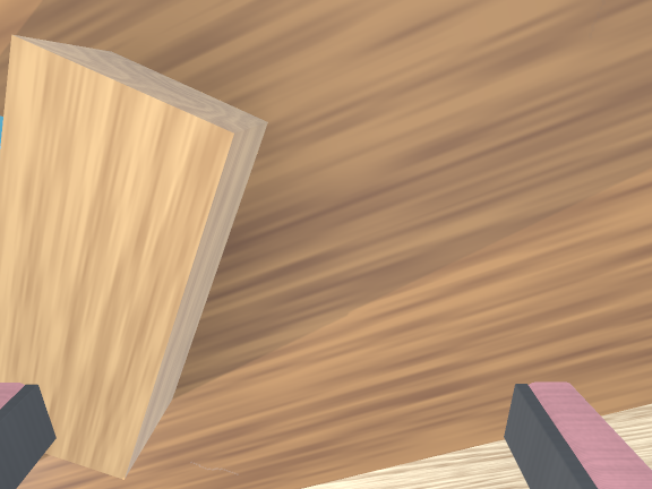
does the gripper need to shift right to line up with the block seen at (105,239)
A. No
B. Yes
A
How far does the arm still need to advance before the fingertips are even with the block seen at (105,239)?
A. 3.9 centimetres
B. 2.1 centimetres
B
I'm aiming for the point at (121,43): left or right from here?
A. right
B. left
B
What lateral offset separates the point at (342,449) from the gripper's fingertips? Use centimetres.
Right by 1.4 centimetres.
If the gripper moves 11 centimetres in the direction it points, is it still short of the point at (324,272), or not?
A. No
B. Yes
A
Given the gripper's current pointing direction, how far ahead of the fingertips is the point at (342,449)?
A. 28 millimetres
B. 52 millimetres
B
